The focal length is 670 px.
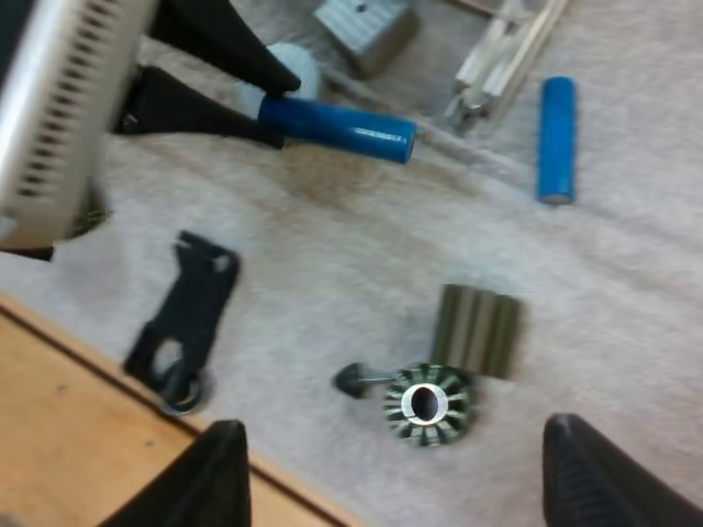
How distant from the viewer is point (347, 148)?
0.276m

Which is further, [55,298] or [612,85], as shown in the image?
[55,298]

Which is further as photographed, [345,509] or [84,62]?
[345,509]

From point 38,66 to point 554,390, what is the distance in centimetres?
27.5

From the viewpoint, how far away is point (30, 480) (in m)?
0.402

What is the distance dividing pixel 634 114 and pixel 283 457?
260 mm

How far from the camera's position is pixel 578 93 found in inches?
14.18

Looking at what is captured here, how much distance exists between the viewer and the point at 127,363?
1.253ft

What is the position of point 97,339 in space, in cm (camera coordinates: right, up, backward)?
(-16.0, -4.0, -41.0)

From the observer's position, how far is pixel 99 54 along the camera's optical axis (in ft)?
0.483

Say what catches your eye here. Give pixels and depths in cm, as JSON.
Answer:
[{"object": "ribbed aluminium rail", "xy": [505, 49], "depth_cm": 35.3}]

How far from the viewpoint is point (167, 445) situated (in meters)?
0.385

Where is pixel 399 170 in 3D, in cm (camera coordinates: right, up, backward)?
(2.2, 5.9, -37.9)

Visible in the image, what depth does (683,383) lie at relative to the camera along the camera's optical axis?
32.1cm

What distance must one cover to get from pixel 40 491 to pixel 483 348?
0.278 m

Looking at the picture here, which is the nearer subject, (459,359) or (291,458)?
(459,359)

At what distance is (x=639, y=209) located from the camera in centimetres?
34.1

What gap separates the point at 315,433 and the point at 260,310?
0.252ft
